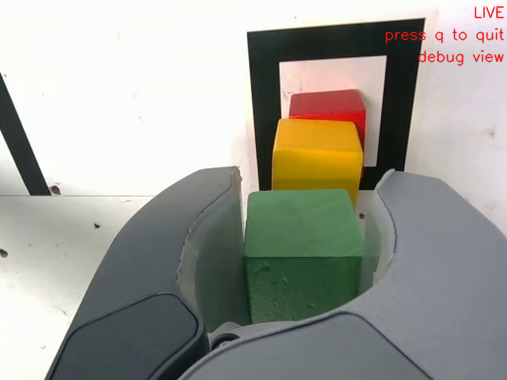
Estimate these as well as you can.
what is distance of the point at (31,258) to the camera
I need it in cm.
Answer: about 34.3 cm
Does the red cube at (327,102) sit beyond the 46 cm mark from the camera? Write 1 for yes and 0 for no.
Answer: 0
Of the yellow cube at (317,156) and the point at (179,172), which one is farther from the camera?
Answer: the point at (179,172)
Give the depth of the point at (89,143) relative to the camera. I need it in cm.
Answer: about 27.6 cm
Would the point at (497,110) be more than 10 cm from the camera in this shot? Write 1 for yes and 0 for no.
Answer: 1
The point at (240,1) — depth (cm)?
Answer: about 21.9 cm
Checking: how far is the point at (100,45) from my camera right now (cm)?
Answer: about 24.0 cm
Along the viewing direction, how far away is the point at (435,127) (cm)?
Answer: about 24.1 cm
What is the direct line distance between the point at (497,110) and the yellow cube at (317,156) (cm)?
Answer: about 13.0 cm
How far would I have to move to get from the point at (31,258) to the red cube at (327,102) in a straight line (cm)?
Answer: about 29.7 cm
